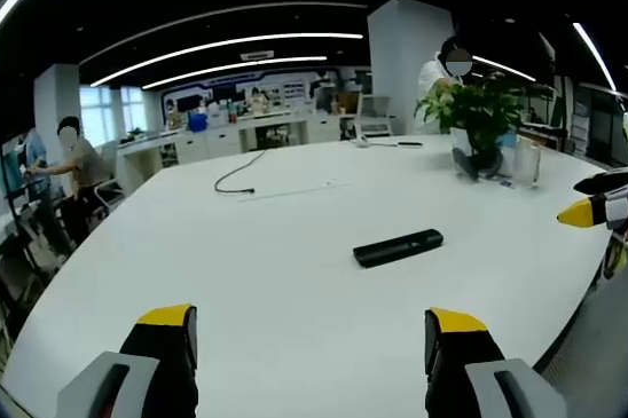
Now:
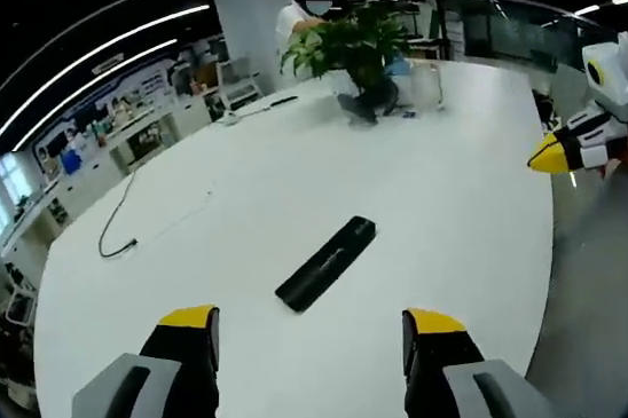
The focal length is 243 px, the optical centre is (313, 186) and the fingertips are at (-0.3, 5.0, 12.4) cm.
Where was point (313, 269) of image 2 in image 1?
[387, 247]
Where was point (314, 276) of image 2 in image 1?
[386, 252]
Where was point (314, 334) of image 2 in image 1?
[368, 286]
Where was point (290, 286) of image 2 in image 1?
[365, 251]
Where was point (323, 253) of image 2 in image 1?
[399, 241]
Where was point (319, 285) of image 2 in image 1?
[387, 257]
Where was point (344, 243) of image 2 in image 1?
[418, 241]
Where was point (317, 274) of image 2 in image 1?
[389, 251]
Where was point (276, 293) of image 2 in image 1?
[354, 251]
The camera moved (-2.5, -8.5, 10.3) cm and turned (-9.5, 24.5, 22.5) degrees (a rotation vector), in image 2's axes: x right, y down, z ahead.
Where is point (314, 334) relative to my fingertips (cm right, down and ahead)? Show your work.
In image 1: (368, 286)
Lens distortion: too large to triangulate
Estimated depth ≈ 21.6 cm
Right of the camera ≈ 0.2 cm
Down from the camera ≈ 15.2 cm
From the fingertips = (right, down, depth) - fingertips = (0.2, 15.2, 21.6) - (-0.3, 5.0, 12.4) = (0.5, 10.2, 9.2) cm
Is that point where the fingertips would close? no
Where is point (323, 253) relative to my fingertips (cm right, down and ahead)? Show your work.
In image 1: (399, 241)
Lens distortion: small
Without the rotation = (399, 241) rotated by (9.5, -24.5, -22.5) degrees = (299, 184)
Shift in y = 184 - 253 = -69 px
Pixels from centre = 184 - 186 = -2 px
Depth = (focal length × move down - pixels from centre × move ahead) / shift = (243 × (-8.5) - (-2) × 10.3) / (-69) = (-2065.5 - (-20.6)) / (-69) = -2044.9 / (-69) = 29.6 cm
Right of the camera ≈ 1.3 cm
Down from the camera ≈ 8.4 cm
From the fingertips = (right, down, depth) - fingertips = (1.3, 8.4, 29.6) - (-0.3, 5.0, 12.4) = (1.6, 3.4, 17.2) cm
Is that point where the fingertips would close? no
